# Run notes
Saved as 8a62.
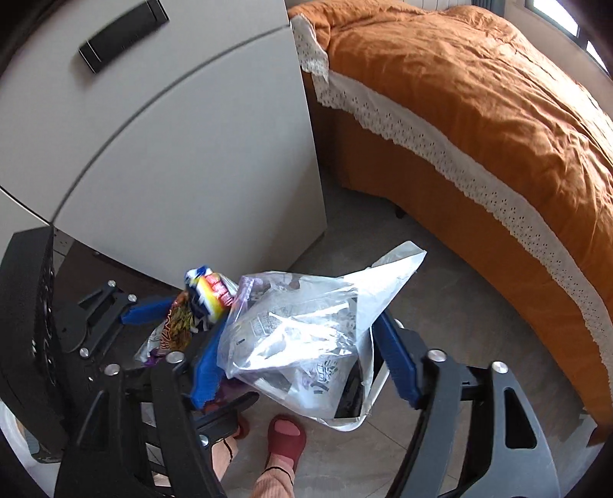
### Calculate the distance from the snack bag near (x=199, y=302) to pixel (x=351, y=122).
About 18.1 inches

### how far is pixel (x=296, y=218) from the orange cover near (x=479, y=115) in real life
About 16.0 inches

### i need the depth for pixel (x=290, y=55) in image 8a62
About 8.2 inches

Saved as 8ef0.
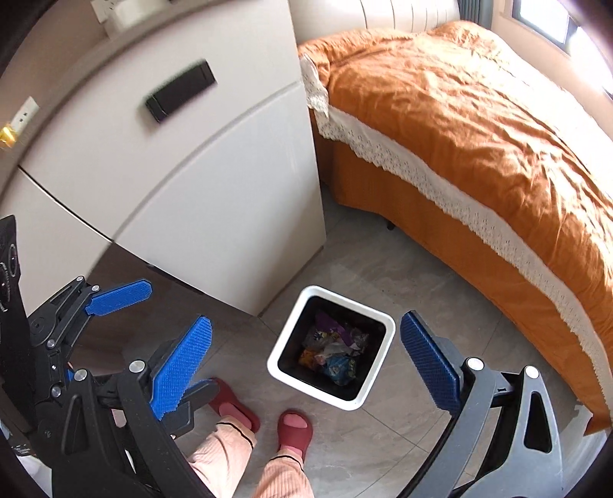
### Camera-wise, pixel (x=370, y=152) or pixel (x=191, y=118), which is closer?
Pixel (x=191, y=118)

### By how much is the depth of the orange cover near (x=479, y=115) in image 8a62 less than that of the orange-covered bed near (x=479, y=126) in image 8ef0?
3.7 inches

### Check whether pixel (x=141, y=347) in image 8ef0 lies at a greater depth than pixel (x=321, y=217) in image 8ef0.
Yes

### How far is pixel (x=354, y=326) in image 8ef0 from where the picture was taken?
About 23.1 inches

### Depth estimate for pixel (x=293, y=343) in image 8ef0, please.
About 20.2 inches

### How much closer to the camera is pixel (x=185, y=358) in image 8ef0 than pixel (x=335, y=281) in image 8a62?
0.9 inches

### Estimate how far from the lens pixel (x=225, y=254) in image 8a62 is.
About 15.2 inches

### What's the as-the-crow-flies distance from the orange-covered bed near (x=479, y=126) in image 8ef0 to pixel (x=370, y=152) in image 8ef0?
About 10.3 inches

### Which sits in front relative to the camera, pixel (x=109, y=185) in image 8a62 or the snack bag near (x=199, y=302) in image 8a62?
The snack bag near (x=199, y=302) in image 8a62

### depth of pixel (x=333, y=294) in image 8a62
About 3.9 inches

